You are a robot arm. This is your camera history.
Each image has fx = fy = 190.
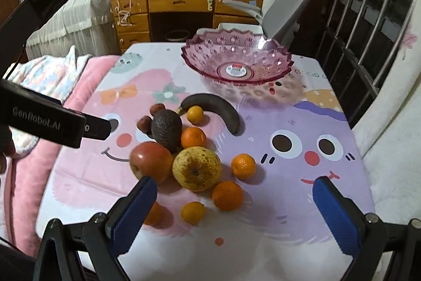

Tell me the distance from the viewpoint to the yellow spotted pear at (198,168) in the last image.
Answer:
It's roughly 254 millimetres from the lens.
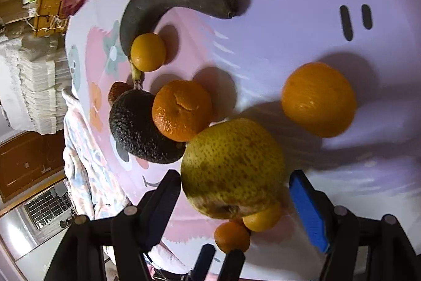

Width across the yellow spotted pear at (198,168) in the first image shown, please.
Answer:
72 millimetres or so.
